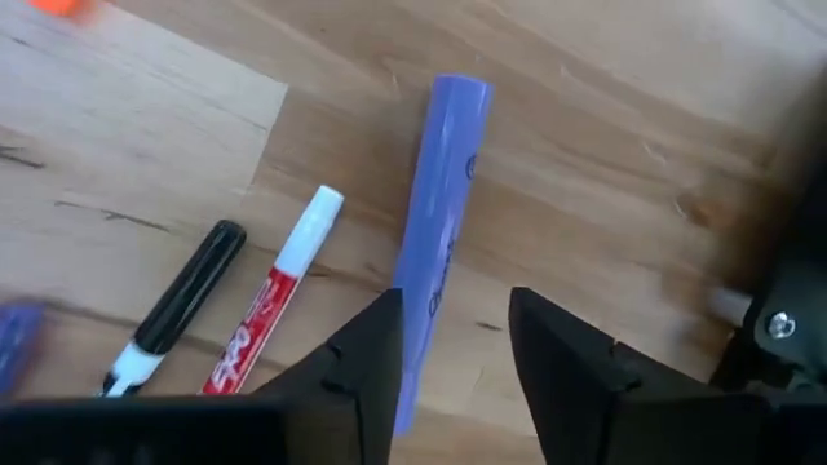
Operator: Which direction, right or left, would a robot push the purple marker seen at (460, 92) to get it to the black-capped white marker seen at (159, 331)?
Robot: left
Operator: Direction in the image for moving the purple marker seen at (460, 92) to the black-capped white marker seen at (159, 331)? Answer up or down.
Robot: down
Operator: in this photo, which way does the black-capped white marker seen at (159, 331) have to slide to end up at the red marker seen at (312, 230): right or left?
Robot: right
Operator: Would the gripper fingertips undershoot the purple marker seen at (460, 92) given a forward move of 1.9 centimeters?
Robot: yes
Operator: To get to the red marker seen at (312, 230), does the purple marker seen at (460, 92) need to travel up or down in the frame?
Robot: down
